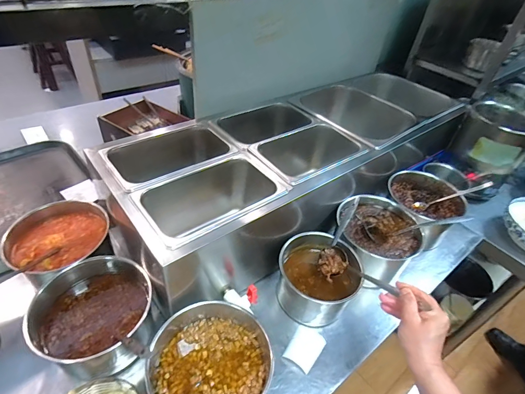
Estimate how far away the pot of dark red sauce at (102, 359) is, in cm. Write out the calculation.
Opposite edges: (22, 322), (153, 321)
True span ≈ 22.6 cm
Span in the image = sqrt((153 - 22)^2 + (322 - 321)^2) = 131 px
Focal length ≈ 320 px
Distance = focal length * true span / span in the image = 320 * 22.6 / 131 = 55.2 cm
